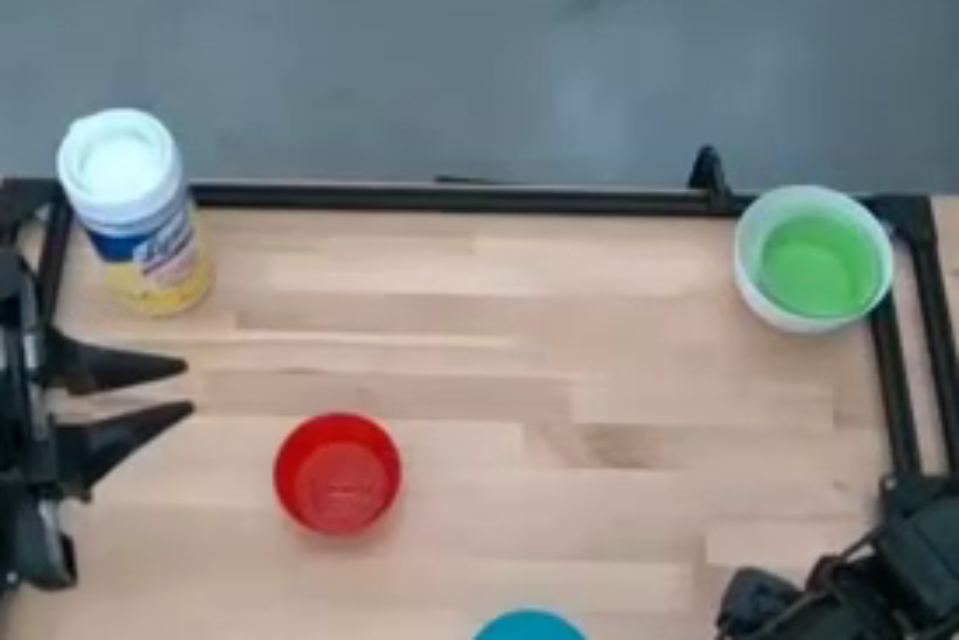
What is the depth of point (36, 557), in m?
0.542
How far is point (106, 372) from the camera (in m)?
0.598
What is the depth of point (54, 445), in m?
0.563
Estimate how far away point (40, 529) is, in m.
0.546
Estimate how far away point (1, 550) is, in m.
0.548
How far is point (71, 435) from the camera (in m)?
0.572
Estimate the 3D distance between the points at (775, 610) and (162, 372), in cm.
50.6
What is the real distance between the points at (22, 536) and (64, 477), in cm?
3.7
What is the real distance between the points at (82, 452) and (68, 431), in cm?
1.3
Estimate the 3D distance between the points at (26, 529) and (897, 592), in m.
0.535
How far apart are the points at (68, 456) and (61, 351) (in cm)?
5.8
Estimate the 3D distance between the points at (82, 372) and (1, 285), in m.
0.061
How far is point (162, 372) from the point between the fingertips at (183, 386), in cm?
1.4
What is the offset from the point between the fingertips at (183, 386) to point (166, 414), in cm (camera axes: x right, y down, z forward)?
-0.6, 1.5, -1.2
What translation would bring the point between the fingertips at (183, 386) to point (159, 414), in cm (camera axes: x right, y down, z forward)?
-1.0, 1.5, -1.3
